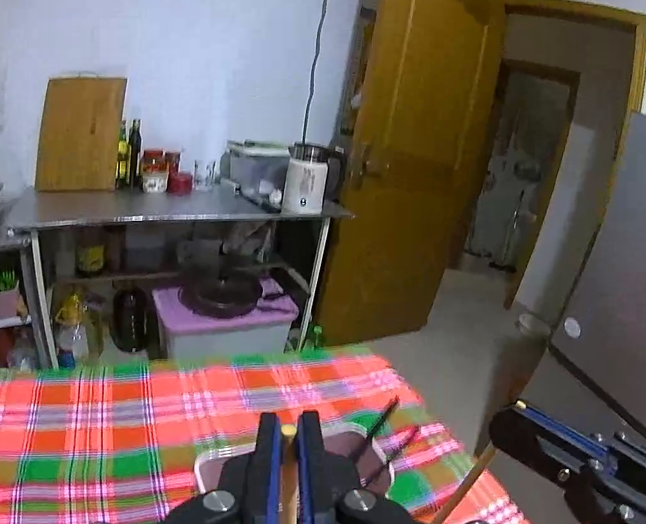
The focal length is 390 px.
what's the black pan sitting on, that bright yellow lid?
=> the lid is pink-purple, not yellow
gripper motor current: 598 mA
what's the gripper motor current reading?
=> The gripper motor current reads 598 mA.
Measure how much further back the surface at x=86, y=283 is relative to the plaid tablecloth at x=51, y=458. In metres, please.
=> About 1.042 m
camera to the surface at x=140, y=192 distance pls
In metres, please.
=> About 1.310 m
Is the surface at x=18, y=484 farther from the camera than the surface at x=40, y=450?
=> No
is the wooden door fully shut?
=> no, it's open
What is the depth value of the surface at x=91, y=517? In metres, please.
=> About 0.271 m
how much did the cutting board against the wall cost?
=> Can't tell the cutting board's price from a photo.
